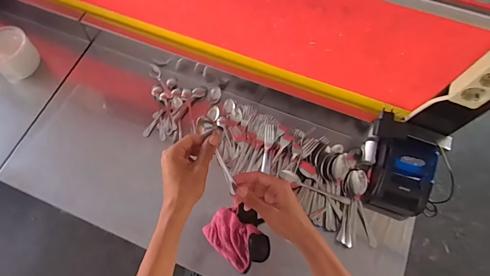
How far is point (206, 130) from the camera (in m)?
0.472
